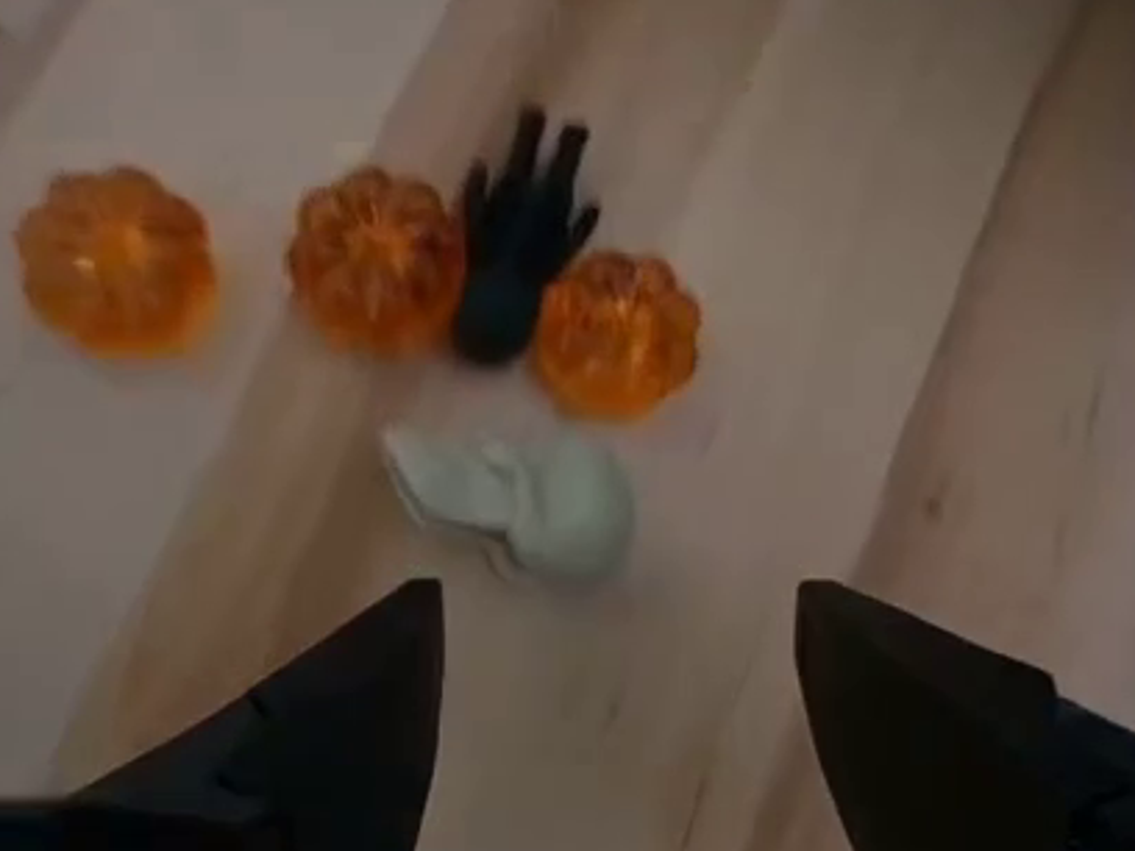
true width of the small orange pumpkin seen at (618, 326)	2.3cm
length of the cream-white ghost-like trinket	3.3cm
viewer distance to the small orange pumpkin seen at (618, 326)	12.6cm
